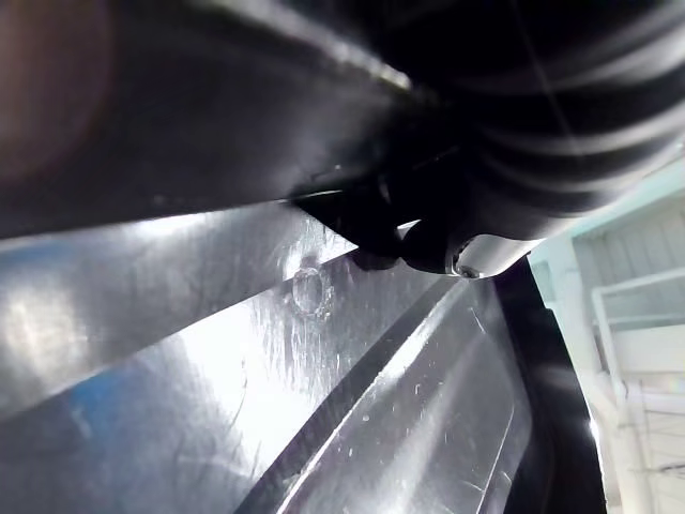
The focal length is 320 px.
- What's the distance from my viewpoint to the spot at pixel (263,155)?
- 7.0 centimeters
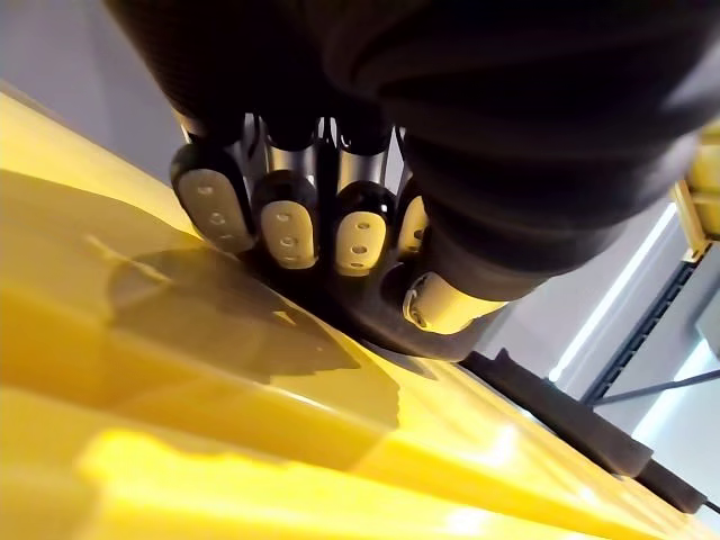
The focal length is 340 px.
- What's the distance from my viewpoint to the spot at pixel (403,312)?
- 12.1 centimeters
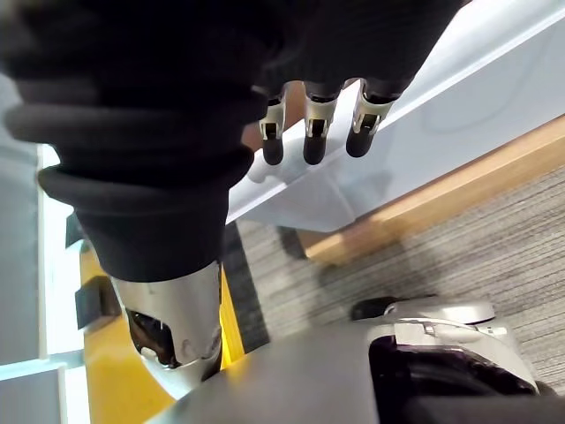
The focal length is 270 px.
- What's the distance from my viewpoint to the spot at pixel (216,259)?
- 7.6 centimeters
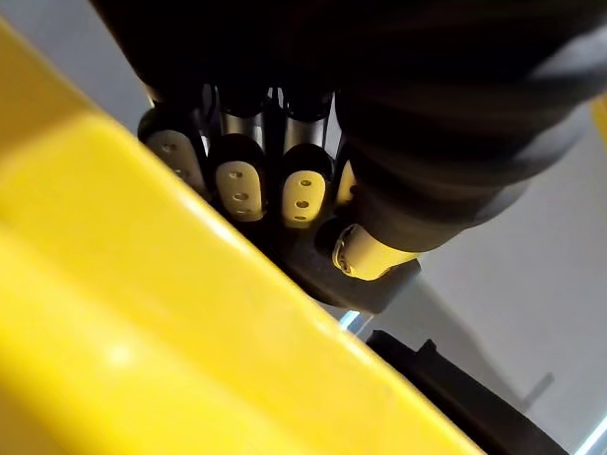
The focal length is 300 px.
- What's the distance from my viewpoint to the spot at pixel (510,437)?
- 10.7 centimeters
